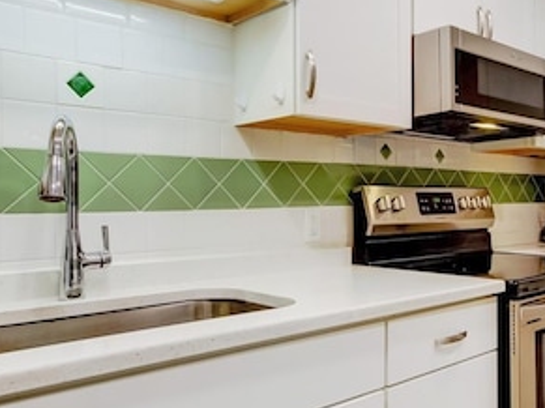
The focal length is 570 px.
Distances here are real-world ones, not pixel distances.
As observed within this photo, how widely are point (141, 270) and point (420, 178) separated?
3.84 feet

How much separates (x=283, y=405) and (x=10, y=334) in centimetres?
61

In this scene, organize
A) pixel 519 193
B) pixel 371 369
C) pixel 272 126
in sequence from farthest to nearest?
pixel 519 193 → pixel 272 126 → pixel 371 369

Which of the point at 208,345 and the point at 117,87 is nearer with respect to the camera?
the point at 208,345

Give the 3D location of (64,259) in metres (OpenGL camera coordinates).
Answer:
(-0.45, -0.12, -1.41)

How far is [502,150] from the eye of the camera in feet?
8.06

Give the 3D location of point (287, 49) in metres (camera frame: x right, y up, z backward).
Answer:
(0.05, 0.43, -1.59)

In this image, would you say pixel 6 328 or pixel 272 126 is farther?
pixel 272 126

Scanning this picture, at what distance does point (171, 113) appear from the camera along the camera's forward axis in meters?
1.68

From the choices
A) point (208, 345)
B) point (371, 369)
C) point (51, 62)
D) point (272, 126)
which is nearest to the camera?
point (208, 345)

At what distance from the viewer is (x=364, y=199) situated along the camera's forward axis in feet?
6.46

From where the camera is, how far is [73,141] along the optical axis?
136cm

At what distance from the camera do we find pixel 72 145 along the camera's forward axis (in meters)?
1.36

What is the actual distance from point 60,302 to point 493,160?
194 centimetres

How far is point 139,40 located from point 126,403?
3.31 ft

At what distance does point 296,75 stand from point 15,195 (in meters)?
0.74

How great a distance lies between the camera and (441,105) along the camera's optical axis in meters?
1.74

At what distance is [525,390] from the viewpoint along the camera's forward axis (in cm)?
155

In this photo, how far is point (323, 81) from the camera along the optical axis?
1.62 meters

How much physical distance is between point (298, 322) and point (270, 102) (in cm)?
74

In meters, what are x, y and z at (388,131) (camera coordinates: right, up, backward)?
(0.41, 0.25, -1.97)

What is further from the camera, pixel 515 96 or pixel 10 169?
pixel 515 96

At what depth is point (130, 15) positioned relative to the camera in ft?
5.30
